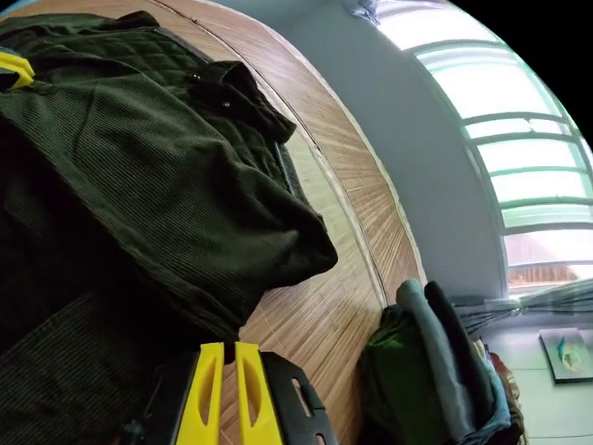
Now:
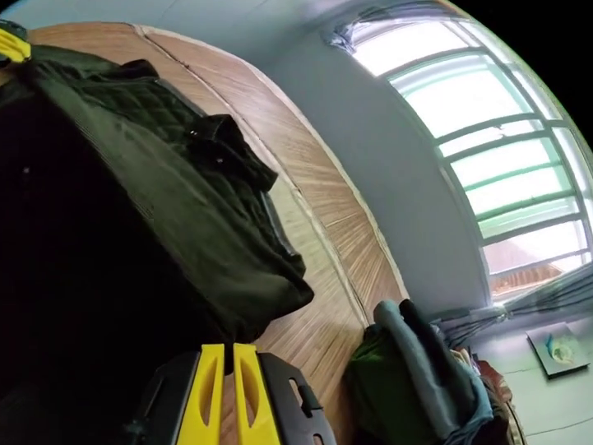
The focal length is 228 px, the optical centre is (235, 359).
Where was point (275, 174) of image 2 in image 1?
[292, 125]
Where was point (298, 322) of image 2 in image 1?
[315, 297]
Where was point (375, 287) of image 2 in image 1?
[395, 264]
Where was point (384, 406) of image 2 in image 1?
[399, 399]
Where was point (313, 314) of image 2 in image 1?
[331, 289]
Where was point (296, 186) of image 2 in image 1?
[315, 144]
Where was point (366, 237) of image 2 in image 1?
[387, 208]
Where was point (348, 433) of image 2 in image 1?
[357, 423]
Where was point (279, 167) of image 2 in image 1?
[297, 121]
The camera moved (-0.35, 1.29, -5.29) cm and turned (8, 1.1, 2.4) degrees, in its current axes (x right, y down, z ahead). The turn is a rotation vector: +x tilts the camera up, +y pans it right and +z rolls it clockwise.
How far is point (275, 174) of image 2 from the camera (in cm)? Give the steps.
Same point in image 1: (292, 125)
Lens distortion: too large to triangulate
Depth ~ 34.1 cm
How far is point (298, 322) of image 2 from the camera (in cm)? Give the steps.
Same point in image 1: (315, 297)
Lens distortion: small
Corrected for the turn = (315, 297) rotated by (-8, -1.1, -2.4) degrees = (306, 327)
Disparity in x = 306 - 298 = 8 px, too small to triangulate
Depth ~ 36.8 cm
